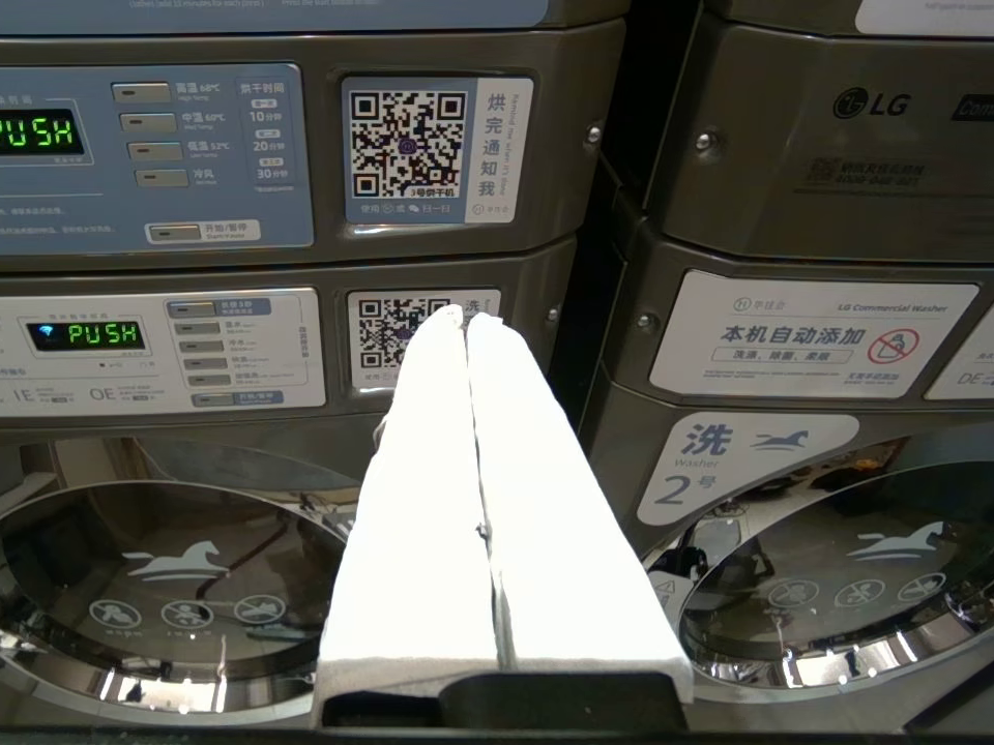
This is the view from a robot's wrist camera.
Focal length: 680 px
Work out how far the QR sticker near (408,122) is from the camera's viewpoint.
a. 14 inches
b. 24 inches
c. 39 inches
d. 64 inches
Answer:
a
